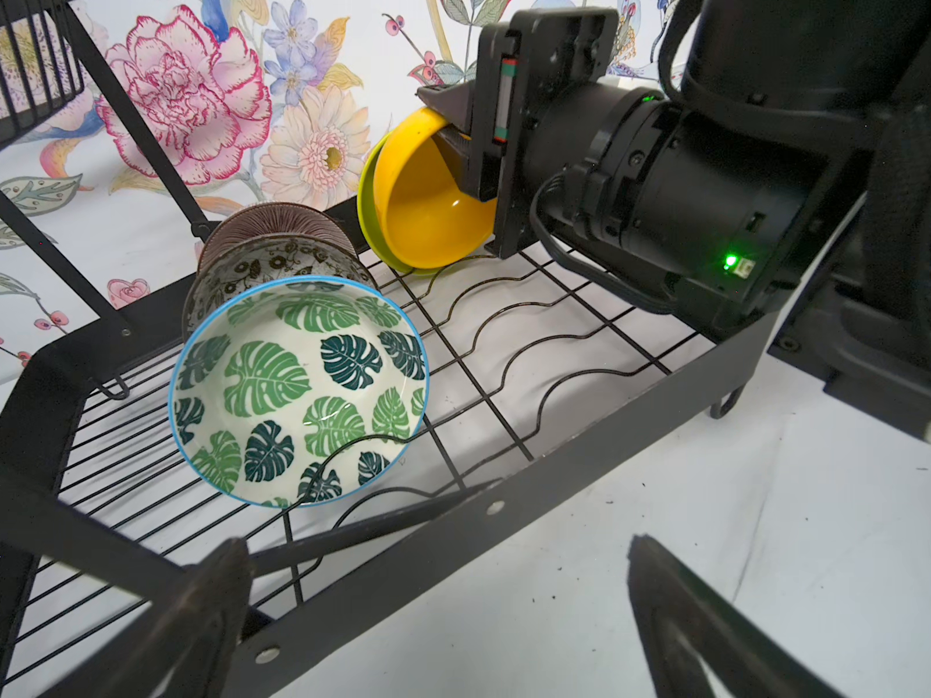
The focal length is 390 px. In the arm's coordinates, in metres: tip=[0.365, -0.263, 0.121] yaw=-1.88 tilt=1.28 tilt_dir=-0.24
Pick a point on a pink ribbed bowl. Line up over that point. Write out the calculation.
Pink ribbed bowl: at (273, 214)
Going straight down, the gripper lands at: (496, 659)
Offset right in the picture ≈ -0.109 m
Offset up in the picture ≈ 0.209 m
Picture right, in the arm's axes = (cos(yaw), sin(yaw)) = (cos(-1.88), sin(-1.88)) = (-0.304, -0.953)
Picture up, in the arm's axes = (-sin(yaw), cos(yaw)) = (0.953, -0.304)
Move = offset right * picture right + offset up * picture up = -0.109 * (-0.304, -0.953) + 0.209 * (0.953, -0.304) = (0.232, 0.040) m
Goal = tip + move = (0.365, -0.263) + (0.232, 0.040) = (0.597, -0.223) m
Distance to move = sqrt(0.232^2 + 0.040^2) = 0.235 m
Lined up to begin with (within 0.02 m)? 0.235 >= 0.02, so no
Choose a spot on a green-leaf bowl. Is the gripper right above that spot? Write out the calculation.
Green-leaf bowl: at (297, 392)
Going straight down, the gripper lands at: (496, 659)
Offset right in the picture ≈ -0.101 m
Offset up in the picture ≈ 0.120 m
Picture right, in the arm's axes = (cos(yaw), sin(yaw)) = (cos(-1.88), sin(-1.88)) = (-0.304, -0.953)
Picture up, in the arm's axes = (-sin(yaw), cos(yaw)) = (0.953, -0.304)
Move = offset right * picture right + offset up * picture up = -0.101 * (-0.304, -0.953) + 0.120 * (0.953, -0.304) = (0.145, 0.060) m
Goal = tip + move = (0.365, -0.263) + (0.145, 0.060) = (0.510, -0.203) m
Distance to move = sqrt(0.145^2 + 0.060^2) = 0.157 m
Lined up (within 0.02 m)? 0.157 >= 0.02, so no
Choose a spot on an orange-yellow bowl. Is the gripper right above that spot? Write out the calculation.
Orange-yellow bowl: at (431, 205)
Going straight down, the gripper lands at: (496, 659)
Offset right in the picture ≈ -0.010 m
Offset up in the picture ≈ 0.250 m
Picture right, in the arm's axes = (cos(yaw), sin(yaw)) = (cos(-1.88), sin(-1.88)) = (-0.304, -0.953)
Picture up, in the arm's axes = (-sin(yaw), cos(yaw)) = (0.953, -0.304)
Move = offset right * picture right + offset up * picture up = -0.010 * (-0.304, -0.953) + 0.250 * (0.953, -0.304) = (0.241, -0.066) m
Goal = tip + move = (0.365, -0.263) + (0.241, -0.066) = (0.606, -0.329) m
Distance to move = sqrt(0.241^2 + (-0.066)^2) = 0.250 m
Lined up (within 0.02 m)? 0.250 >= 0.02, so no
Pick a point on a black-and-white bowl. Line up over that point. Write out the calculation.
Black-and-white bowl: at (273, 259)
Going straight down, the gripper lands at: (496, 659)
Offset right in the picture ≈ -0.100 m
Offset up in the picture ≈ 0.168 m
Picture right, in the arm's axes = (cos(yaw), sin(yaw)) = (cos(-1.88), sin(-1.88)) = (-0.304, -0.953)
Picture up, in the arm's axes = (-sin(yaw), cos(yaw)) = (0.953, -0.304)
Move = offset right * picture right + offset up * picture up = -0.100 * (-0.304, -0.953) + 0.168 * (0.953, -0.304) = (0.191, 0.044) m
Goal = tip + move = (0.365, -0.263) + (0.191, 0.044) = (0.556, -0.219) m
Distance to move = sqrt(0.191^2 + 0.044^2) = 0.196 m
Lined up to begin with (within 0.02 m)? 0.196 >= 0.02, so no
